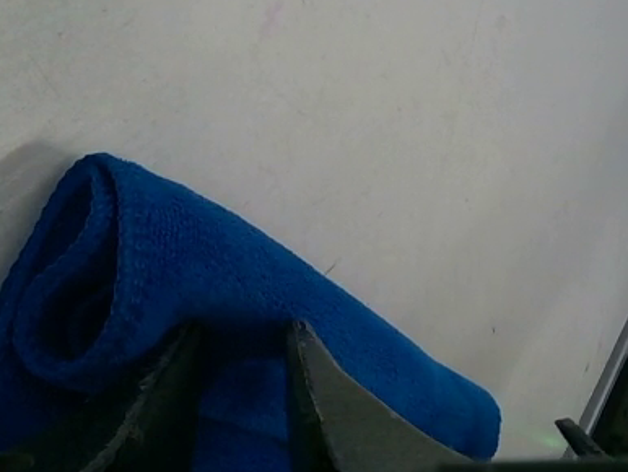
What's the range from the camera to pixel (321, 41), in cm?
19.3 cm from the camera.

Which of the two, pixel (384, 82) or pixel (562, 349), is further from the camera?
It's pixel (562, 349).

Pixel (233, 165) and pixel (418, 293): how much farther off is the second one, in cm?
Roughly 8.6 cm farther from the camera.

Camera distance of pixel (381, 72), in cm?
Approximately 22.0 cm.

what is distance of pixel (178, 160) to the camera
Give it in cm.
The camera is 15.9 cm from pixel (178, 160).

I need the actual distance from pixel (321, 41) to pixel (562, 349), not the on-screen one. Give it in cm.
They're about 29.1 cm apart.

